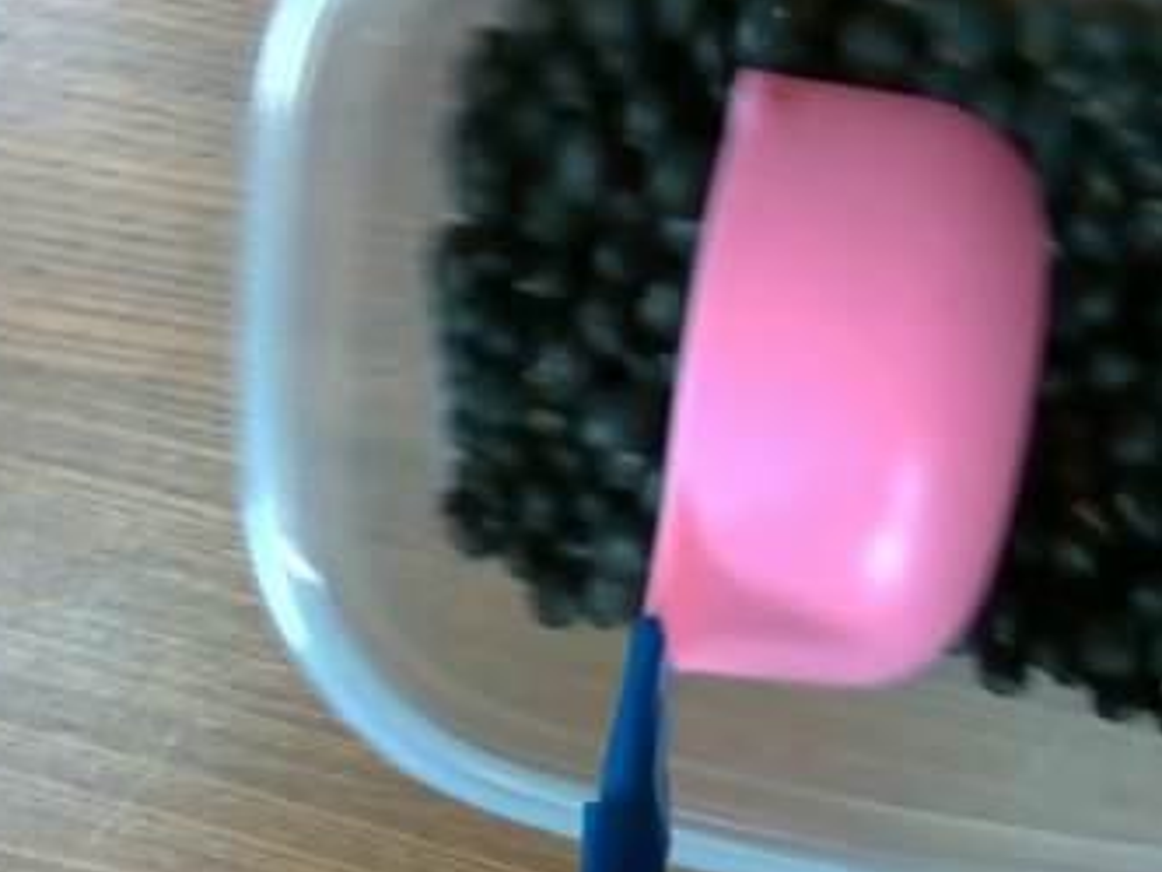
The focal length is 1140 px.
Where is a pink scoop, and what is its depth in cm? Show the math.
Position in the image: (859, 358)
Edge pixels: (809, 682), (902, 94)
Apparent size = √((902 − 809)² + (682 − 94)²) = 595 px
Physical size ≈ 7.3 cm
Depth = focal length × physical size ÷ apparent size = 1140 × 7.3 ÷ 595 = 14.0 cm
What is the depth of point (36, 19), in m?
0.181
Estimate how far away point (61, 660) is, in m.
0.235
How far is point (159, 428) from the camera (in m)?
0.210
